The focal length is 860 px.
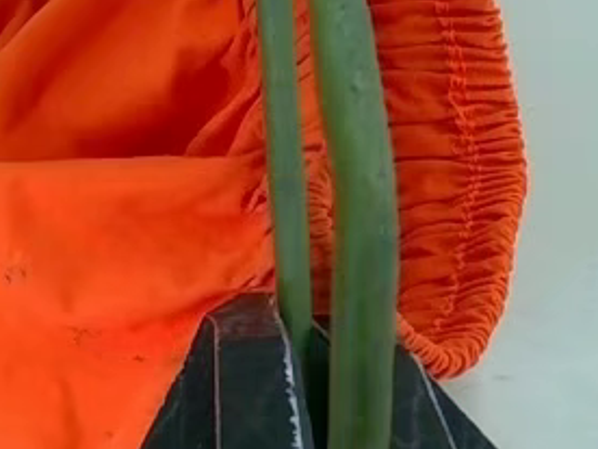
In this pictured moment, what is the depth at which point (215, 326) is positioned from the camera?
0.249 ft

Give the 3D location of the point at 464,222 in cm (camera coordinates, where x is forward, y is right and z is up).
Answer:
(11.8, 2.2, 0.0)

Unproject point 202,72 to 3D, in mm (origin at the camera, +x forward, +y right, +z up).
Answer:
(133, -15, 23)

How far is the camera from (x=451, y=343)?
11.9 cm

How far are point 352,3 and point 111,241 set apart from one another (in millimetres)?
66

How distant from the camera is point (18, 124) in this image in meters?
0.15

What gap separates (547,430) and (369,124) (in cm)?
13.6

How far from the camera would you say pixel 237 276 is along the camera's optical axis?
11.7cm

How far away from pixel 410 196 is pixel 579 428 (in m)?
0.10

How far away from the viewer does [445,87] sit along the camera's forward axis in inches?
4.61

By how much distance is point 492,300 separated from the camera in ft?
0.40

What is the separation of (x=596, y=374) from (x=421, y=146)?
4.09 inches

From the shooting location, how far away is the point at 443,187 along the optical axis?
0.12 meters

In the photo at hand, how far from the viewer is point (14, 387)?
0.438 ft

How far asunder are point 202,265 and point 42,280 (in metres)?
0.03

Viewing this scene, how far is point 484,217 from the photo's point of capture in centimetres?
11.9

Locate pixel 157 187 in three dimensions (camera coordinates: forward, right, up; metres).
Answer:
(0.123, -0.021, 0.005)
